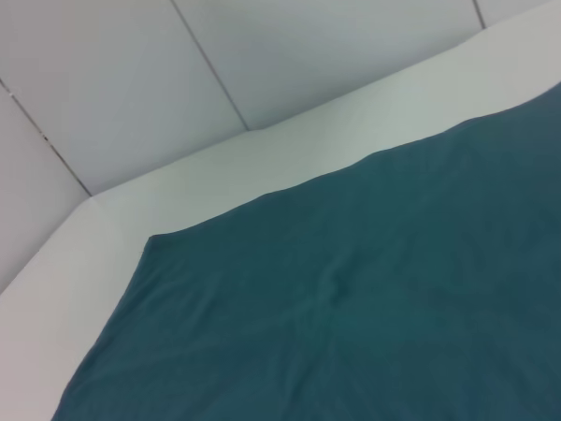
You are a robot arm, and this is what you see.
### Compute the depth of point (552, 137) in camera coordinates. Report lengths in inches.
19.5 in.

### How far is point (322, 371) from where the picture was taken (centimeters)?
40.6 cm.

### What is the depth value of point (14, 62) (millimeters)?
1005 mm.

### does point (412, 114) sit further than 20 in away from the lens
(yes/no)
Yes.

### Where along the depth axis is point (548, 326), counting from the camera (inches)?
13.4 in.

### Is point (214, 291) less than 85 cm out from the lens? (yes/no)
Yes.

